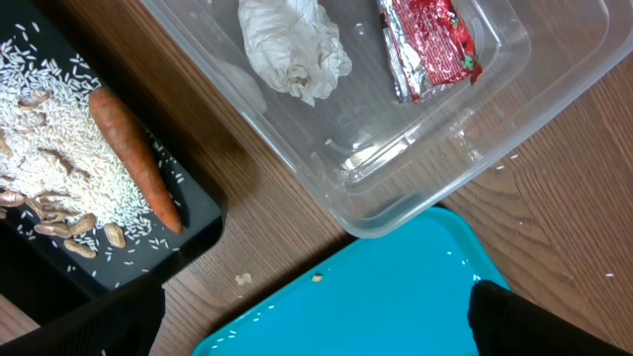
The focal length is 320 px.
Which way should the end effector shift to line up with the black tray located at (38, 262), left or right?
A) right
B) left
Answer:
B
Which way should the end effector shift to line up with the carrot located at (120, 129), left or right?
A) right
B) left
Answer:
B
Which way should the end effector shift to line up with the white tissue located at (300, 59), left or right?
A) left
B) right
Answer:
A
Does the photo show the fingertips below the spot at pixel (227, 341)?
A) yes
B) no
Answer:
B
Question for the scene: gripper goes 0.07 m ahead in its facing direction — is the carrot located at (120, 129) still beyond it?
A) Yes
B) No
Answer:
A
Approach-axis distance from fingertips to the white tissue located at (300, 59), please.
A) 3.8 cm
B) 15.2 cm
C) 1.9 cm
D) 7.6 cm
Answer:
B
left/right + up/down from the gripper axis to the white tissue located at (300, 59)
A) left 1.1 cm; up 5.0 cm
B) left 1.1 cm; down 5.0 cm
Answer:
A
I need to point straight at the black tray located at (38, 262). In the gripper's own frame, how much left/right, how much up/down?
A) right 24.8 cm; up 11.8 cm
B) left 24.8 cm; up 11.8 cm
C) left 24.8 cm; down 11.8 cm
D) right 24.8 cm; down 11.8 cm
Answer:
C
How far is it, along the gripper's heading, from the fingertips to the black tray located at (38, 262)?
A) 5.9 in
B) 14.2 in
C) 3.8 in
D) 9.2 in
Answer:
A
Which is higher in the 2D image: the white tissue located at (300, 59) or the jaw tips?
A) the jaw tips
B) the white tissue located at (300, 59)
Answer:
B
